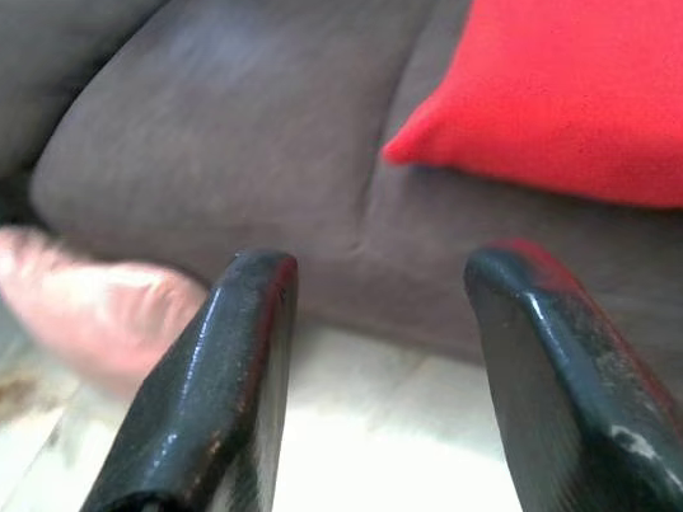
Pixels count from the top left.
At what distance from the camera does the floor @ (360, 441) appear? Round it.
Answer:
75cm
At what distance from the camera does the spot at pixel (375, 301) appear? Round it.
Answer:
48cm
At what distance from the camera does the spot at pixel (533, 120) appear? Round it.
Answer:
29cm
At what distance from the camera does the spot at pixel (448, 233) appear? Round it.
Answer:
40cm
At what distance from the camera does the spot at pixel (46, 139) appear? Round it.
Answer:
68cm
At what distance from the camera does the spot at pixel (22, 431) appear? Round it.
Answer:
103cm
